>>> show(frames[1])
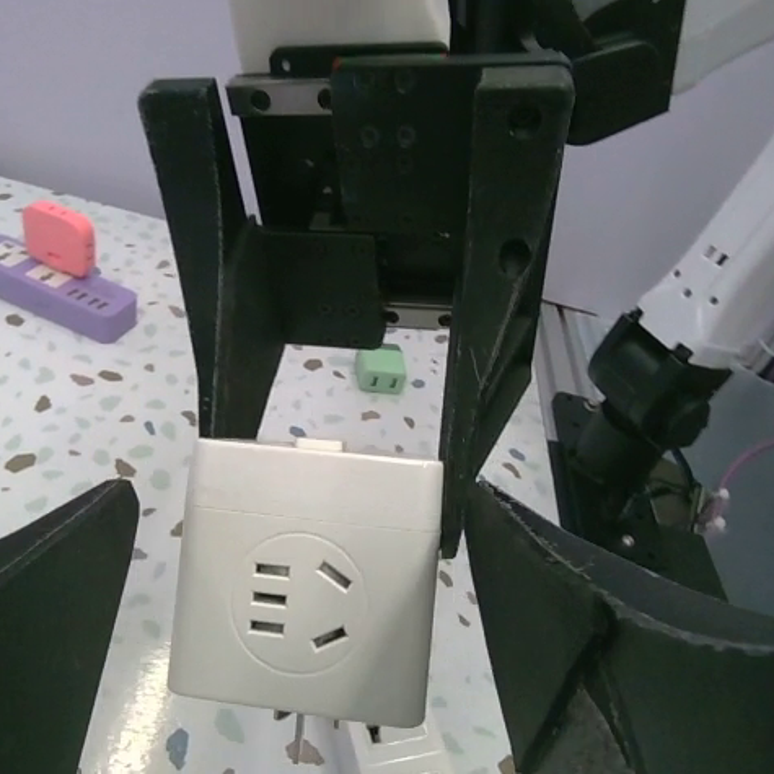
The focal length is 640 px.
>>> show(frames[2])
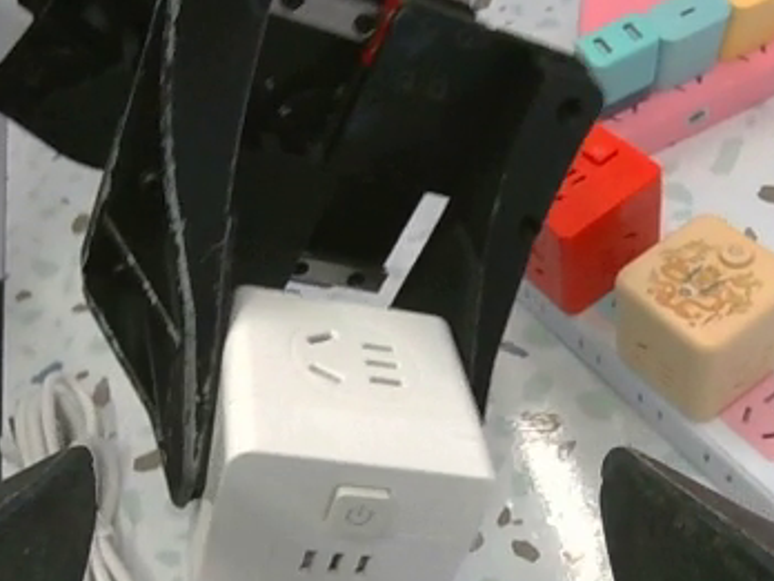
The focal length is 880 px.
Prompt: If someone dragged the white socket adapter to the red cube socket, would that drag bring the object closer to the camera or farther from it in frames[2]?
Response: farther

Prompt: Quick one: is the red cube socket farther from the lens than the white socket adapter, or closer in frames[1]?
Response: farther

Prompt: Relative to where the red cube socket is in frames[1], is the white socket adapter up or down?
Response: down

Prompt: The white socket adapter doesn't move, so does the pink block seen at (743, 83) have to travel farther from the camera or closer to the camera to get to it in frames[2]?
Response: closer

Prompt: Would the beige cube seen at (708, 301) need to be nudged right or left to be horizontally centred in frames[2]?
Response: left

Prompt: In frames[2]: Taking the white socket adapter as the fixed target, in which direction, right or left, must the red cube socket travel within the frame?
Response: left

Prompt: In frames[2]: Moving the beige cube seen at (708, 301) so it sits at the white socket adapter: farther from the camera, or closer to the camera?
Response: closer

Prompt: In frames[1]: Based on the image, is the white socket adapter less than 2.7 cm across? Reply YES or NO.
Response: NO

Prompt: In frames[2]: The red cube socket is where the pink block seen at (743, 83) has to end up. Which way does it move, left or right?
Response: left

